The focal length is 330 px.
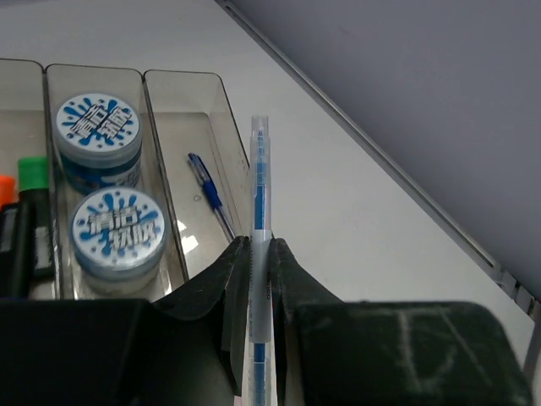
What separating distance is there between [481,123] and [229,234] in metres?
0.348

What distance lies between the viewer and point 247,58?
0.473 metres

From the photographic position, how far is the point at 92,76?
297mm

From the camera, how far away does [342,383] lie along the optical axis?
29 mm

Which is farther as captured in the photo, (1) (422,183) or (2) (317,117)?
(1) (422,183)

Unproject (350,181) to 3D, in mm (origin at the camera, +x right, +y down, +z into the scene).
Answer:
(101, -35, 432)

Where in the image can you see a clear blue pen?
(259, 170)

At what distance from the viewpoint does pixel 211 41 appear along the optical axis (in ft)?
1.518

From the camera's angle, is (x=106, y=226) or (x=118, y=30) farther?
(x=118, y=30)

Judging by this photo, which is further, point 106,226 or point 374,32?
point 374,32

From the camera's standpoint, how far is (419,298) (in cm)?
38.5

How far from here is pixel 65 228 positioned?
0.892ft

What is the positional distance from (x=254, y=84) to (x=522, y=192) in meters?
0.385

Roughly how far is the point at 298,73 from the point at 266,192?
42.9 centimetres

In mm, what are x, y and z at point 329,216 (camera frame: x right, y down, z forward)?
(67, 11, 392)

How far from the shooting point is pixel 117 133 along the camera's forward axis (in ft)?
0.853

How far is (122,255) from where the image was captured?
0.719 feet

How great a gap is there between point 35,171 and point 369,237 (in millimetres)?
347
